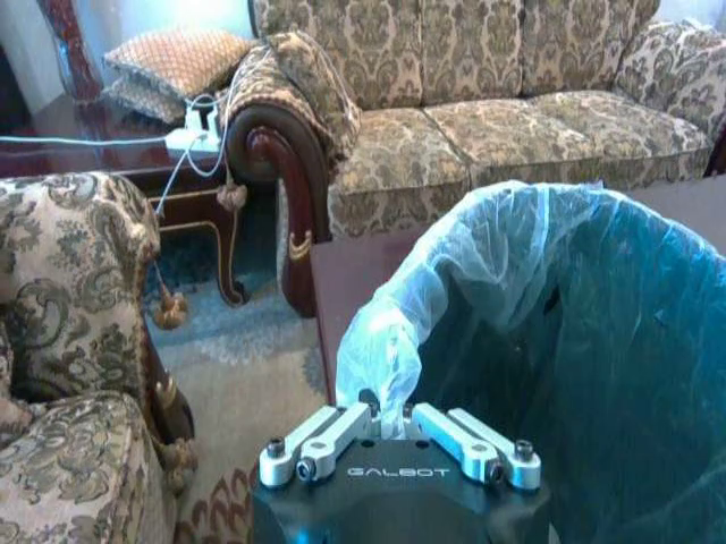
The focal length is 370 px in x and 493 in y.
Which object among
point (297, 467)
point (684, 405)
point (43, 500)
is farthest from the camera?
point (43, 500)

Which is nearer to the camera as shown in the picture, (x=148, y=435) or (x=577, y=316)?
(x=577, y=316)

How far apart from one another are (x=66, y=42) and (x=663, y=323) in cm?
208.7

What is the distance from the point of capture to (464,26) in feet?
5.619

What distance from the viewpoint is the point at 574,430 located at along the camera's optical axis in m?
0.274

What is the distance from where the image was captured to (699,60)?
5.234ft

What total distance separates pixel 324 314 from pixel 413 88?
4.162ft

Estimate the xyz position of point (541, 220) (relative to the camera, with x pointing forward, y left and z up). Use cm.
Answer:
(23.4, -11.1, 2.5)

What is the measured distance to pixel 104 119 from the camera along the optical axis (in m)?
1.471

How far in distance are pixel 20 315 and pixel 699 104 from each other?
7.548ft

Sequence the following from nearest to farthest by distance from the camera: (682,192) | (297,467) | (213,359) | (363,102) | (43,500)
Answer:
(297,467), (43,500), (682,192), (213,359), (363,102)

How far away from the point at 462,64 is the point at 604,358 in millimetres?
1717

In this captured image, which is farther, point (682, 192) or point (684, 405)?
point (682, 192)

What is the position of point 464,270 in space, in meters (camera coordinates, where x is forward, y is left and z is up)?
(0.217, -0.057, 0.001)

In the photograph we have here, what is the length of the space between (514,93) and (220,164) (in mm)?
1433

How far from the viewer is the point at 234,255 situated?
4.873 feet

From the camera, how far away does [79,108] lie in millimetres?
1550

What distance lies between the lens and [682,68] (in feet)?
5.403

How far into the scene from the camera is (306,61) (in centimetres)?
126.6

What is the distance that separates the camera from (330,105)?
1331mm

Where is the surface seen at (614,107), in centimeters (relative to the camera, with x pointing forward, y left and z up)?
(167.7, -112.7, 57.0)

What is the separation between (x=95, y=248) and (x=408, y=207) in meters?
0.915
